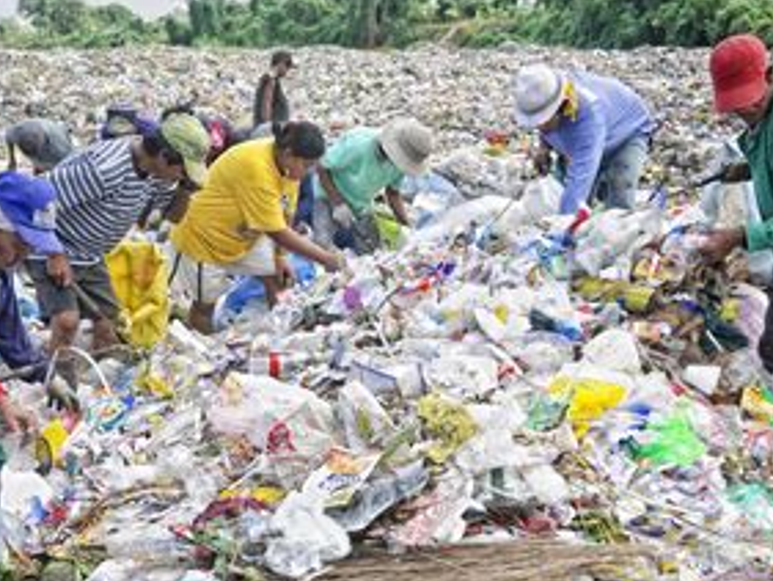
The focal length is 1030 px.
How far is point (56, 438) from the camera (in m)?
3.75
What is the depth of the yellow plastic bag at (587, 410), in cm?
373.2
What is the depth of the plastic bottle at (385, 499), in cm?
277.3
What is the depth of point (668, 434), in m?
3.55
